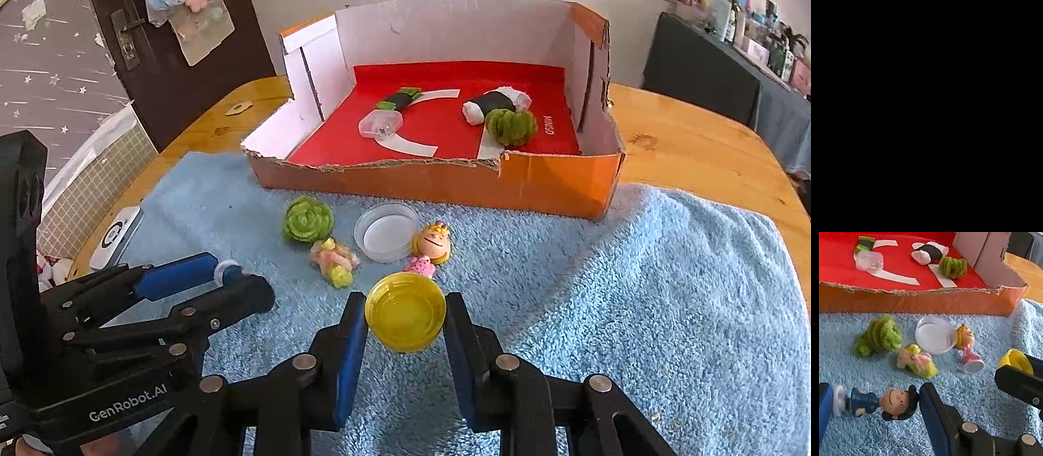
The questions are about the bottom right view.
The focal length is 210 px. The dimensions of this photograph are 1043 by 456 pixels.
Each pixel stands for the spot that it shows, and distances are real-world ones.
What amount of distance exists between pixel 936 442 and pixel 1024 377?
0.253 ft

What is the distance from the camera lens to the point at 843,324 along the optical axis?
179 mm

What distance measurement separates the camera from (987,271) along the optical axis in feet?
1.045

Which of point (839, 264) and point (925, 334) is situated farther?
point (839, 264)

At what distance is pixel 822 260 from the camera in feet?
0.756

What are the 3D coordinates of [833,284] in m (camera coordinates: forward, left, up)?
(0.146, 0.074, 0.047)

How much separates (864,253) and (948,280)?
0.391ft

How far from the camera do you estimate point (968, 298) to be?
213mm

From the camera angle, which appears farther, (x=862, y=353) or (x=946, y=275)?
(x=946, y=275)

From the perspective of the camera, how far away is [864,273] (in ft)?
0.769

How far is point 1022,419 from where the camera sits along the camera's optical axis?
17.5cm

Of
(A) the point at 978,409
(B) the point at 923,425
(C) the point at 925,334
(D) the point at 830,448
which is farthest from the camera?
(C) the point at 925,334

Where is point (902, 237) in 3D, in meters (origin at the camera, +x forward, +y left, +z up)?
(0.338, 0.043, 0.189)

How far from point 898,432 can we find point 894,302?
0.113m

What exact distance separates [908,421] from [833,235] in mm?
302

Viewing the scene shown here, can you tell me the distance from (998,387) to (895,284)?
162 mm

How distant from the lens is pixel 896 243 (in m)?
0.323

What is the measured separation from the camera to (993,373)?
0.668ft

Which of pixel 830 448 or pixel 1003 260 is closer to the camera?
pixel 830 448

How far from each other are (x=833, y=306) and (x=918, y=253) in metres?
0.167

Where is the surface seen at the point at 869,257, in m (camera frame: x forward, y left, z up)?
(0.237, 0.073, 0.108)

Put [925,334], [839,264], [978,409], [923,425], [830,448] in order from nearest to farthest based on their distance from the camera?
[830,448], [923,425], [978,409], [925,334], [839,264]

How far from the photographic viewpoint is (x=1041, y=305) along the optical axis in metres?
0.359
